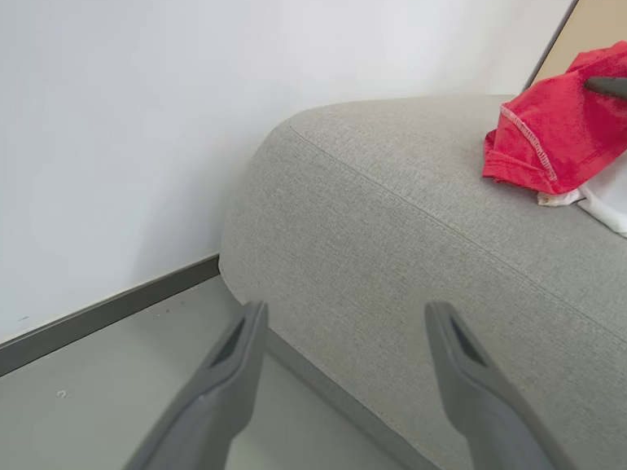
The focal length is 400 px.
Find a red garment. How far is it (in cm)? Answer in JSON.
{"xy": [567, 130], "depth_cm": 35.1}
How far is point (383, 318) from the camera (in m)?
0.37
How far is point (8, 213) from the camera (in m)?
0.34
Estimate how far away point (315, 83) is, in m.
0.57
